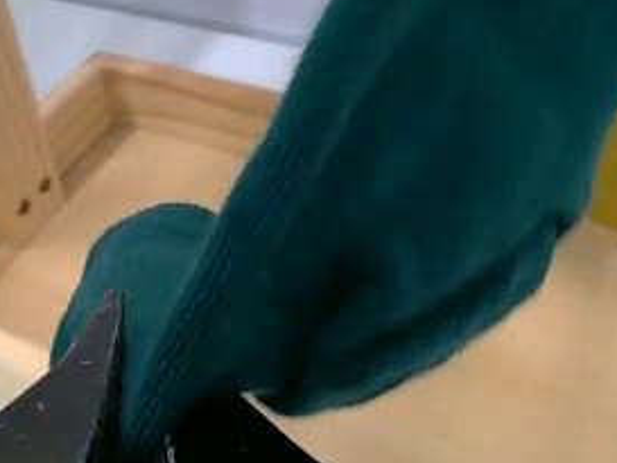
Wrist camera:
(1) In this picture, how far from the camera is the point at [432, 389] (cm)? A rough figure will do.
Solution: Roughly 44 centimeters.
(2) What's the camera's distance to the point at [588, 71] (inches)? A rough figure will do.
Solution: Somewhere near 5 inches.
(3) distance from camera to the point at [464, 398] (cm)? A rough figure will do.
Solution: Depth: 44 centimeters.
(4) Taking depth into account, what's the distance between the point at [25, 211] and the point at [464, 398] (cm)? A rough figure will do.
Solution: The distance is about 27 centimeters.
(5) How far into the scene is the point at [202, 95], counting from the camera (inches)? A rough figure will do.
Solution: 22 inches or so.
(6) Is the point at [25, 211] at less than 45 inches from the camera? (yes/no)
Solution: yes
